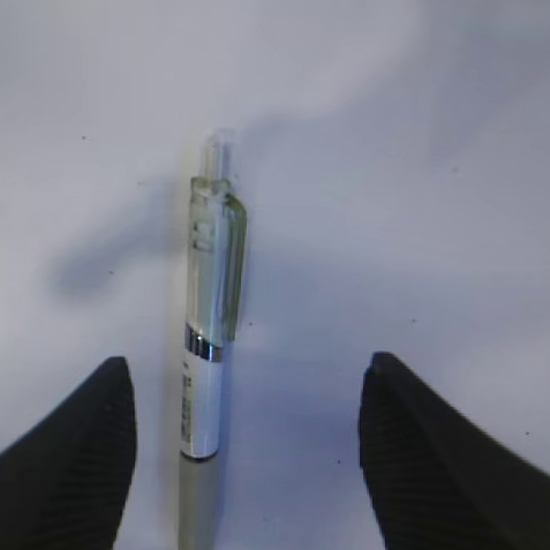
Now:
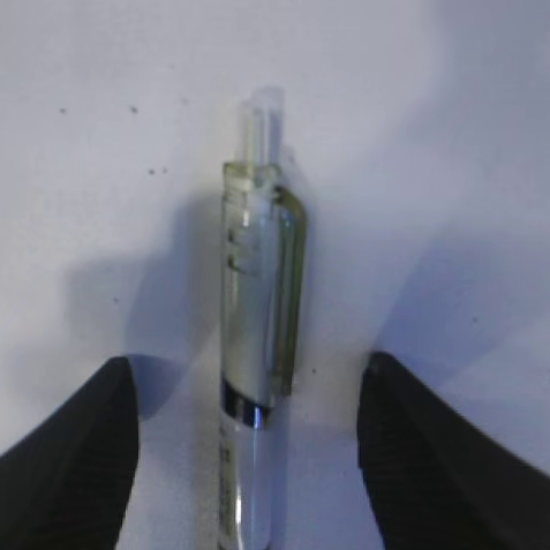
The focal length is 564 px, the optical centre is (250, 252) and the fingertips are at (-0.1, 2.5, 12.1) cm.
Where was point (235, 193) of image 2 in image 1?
[199, 198]
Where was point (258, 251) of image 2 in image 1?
[214, 236]
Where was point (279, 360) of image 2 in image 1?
[227, 313]
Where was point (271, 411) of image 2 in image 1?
[221, 349]
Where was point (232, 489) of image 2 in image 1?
[192, 407]
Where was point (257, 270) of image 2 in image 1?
[213, 249]
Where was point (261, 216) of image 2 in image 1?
[216, 213]
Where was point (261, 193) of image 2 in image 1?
[216, 198]
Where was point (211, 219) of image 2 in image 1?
[182, 216]
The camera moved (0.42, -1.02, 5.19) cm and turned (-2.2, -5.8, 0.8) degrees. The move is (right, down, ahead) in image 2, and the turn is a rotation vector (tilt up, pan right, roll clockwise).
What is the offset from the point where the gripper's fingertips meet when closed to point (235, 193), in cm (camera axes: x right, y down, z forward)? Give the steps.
In image 1: (199, 198)
Lens distortion: small
Without the rotation = (199, 198) rotated by (2.2, 5.8, -0.8) degrees = (255, 177)
Parallax in x = 255 - 235 = 20 px
Pixels from centre = 255 - 250 = 5 px
Depth = (focal length × move right - pixels from centre × move ahead) / parallax = (564 × 0.42 - 5 × 5.19) / 20 = (236.88 - 25.95) / 20 = 210.93 / 20 = 10.5 cm
Right of the camera = (x - centre x) × depth / focal length = (235 - 250) × 10.5 / 564 = -0.3 cm
Down from the camera = (y - centre y) × depth / focal length = (193 - 252) × 10.5 / 564 = -1.1 cm
From the fingertips = (right, down, depth) - fingertips = (-0.3, -1.1, 10.5) - (-0.1, 2.5, 12.1) = (-0.2, -3.6, -1.6) cm
Between the fingers? no
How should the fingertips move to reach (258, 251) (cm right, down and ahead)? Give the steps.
In image 1: (214, 236)
Lens distortion: small
Without the rotation = (214, 236) rotated by (2.2, 5.8, -0.8) degrees = (271, 214)
Parallax in y = 214 - 251 = -37 px
Pixels from centre = 214 - 252 = -38 px
Depth = (focal length × move down - pixels from centre × move ahead) / parallax = (564 × (-1.02) - (-38) × 5.19) / (-37) = (-575.28 - (-197.22)) / (-37) = -378.06 / (-37) = 10.2 cm
Right of the camera = (x - centre x) × depth / focal length = (258 - 250) × 10.2 / 564 = 0.1 cm
Down from the camera = (y - centre y) × depth / focal length = (251 - 252) × 10.2 / 564 = 0.0 cm
From the fingertips = (right, down, depth) - fingertips = (0.1, 0.0, 10.2) - (-0.1, 2.5, 12.1) = (0.2, -2.5, -1.9) cm
Between the fingers? no
